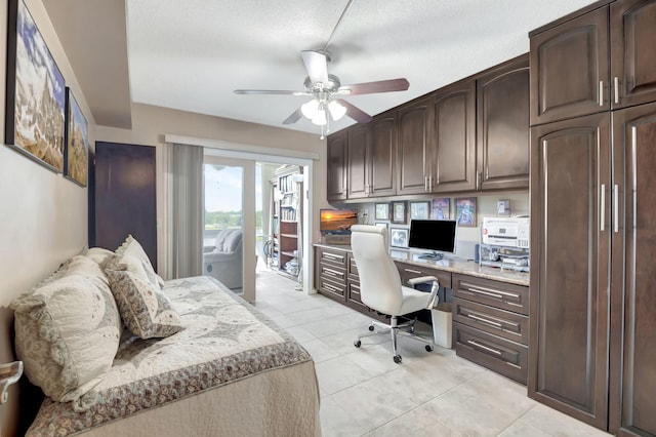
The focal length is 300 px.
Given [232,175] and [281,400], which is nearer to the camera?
[281,400]

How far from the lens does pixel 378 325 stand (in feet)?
10.5

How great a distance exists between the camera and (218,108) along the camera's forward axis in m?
3.41

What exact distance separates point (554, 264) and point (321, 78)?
1.97 m

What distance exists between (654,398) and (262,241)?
6711 mm

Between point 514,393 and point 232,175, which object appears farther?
point 232,175

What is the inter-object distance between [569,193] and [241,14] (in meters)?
2.30

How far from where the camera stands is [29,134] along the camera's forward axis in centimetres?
114

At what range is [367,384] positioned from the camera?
219 centimetres

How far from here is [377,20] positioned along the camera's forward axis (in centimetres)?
188

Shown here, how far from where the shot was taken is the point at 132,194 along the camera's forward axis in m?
2.90

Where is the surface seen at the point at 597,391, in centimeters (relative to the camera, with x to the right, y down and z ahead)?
(156, 100, 172)

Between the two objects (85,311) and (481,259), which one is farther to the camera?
(481,259)

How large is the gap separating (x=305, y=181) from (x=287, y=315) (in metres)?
2.04

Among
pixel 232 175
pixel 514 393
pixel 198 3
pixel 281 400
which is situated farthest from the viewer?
pixel 232 175

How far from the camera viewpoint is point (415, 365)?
2.45 m

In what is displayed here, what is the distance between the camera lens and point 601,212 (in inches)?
66.9

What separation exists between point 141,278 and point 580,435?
8.45 feet

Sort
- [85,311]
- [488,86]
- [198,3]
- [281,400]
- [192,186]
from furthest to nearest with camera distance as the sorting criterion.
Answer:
[192,186]
[488,86]
[198,3]
[281,400]
[85,311]

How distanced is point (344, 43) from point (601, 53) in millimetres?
1548

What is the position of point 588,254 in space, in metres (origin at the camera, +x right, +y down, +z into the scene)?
(1.55, 0.22, 1.76)

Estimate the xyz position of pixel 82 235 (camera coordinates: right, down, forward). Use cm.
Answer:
(-204, 14, 246)

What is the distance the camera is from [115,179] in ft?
9.33
